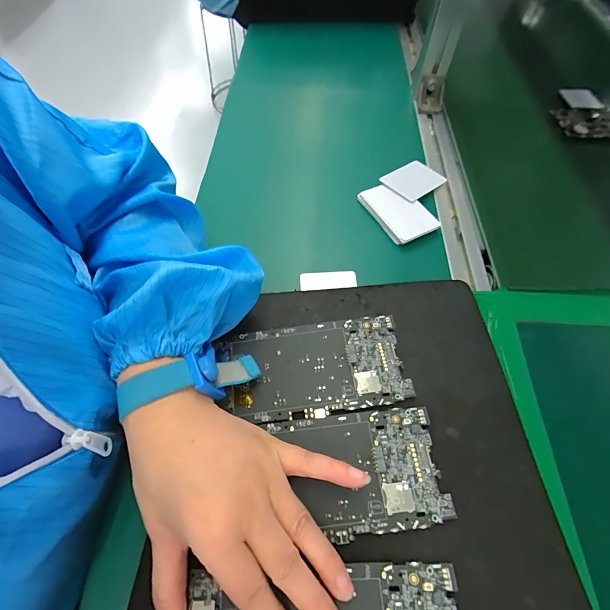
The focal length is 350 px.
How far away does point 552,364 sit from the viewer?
1.039ft

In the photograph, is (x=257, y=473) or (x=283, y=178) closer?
(x=257, y=473)

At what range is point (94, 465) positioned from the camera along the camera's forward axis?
21.0 centimetres

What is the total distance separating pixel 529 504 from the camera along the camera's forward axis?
0.705ft

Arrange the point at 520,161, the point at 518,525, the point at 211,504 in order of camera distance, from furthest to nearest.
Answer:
the point at 520,161
the point at 518,525
the point at 211,504

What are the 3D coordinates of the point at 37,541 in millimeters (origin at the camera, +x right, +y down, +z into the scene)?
(-137, 121, 179)

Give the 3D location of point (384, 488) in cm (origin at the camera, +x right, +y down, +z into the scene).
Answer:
(5.1, 11.7, 22.2)

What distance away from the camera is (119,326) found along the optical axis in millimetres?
211

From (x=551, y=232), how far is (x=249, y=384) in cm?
69.8

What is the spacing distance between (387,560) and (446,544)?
1.45 inches

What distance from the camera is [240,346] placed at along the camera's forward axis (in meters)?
0.28

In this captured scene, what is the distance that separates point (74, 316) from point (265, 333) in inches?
5.18

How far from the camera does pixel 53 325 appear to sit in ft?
0.63

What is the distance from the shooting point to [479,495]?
22.0 cm

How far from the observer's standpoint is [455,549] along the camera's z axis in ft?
0.68

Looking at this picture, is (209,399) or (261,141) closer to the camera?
(209,399)

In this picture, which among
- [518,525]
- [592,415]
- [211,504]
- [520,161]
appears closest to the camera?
[211,504]

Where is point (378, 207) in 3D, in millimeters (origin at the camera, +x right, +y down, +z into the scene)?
(88, -117, 417)

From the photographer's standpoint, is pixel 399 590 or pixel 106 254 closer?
pixel 399 590

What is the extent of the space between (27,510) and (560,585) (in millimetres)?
291

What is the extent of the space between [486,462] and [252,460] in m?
0.15

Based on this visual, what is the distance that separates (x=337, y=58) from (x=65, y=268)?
1.988 ft

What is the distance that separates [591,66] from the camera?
67.0cm
